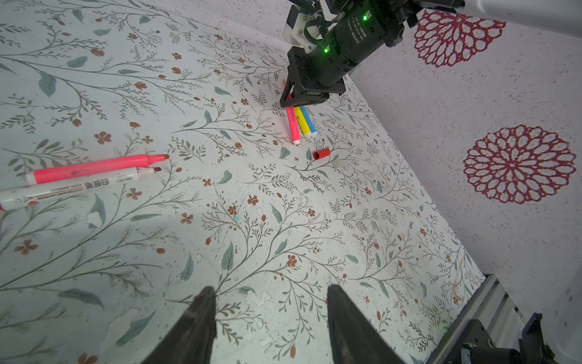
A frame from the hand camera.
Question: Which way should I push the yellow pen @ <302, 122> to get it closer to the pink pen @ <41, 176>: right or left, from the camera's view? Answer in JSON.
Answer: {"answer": "left"}

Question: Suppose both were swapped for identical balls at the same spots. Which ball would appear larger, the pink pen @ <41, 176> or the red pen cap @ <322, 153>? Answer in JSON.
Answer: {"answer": "the pink pen"}

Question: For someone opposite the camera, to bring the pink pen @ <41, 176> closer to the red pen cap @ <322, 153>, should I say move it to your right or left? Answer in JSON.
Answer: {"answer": "left"}

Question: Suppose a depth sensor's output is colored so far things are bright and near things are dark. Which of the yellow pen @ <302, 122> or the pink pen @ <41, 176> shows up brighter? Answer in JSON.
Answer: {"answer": "the yellow pen"}

